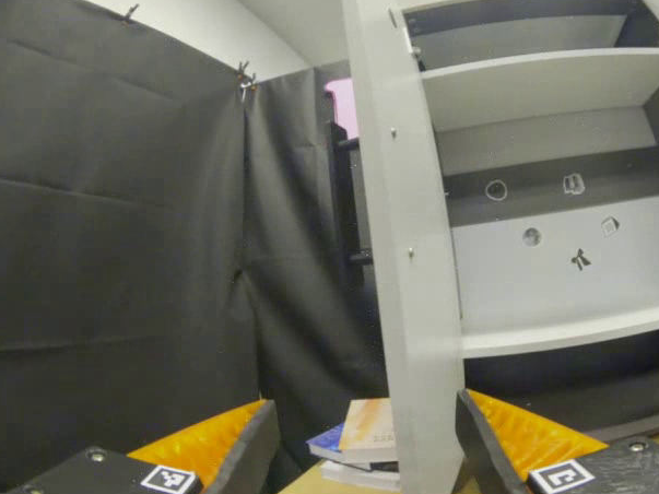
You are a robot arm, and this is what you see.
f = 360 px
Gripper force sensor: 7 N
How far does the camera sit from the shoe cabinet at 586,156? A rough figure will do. 0.56 meters.
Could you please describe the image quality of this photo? The photo is a little soft and grainy, though the main objects are still easy to make out.
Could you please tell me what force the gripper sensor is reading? The gripper force sensor is reading 7 N.
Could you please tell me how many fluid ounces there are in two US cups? 16 US fluid ounces
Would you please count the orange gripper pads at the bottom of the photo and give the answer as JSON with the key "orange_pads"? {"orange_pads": 2}
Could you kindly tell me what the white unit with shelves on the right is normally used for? Storing or displaying things
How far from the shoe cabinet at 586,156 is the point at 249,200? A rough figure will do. 1.10 meters.
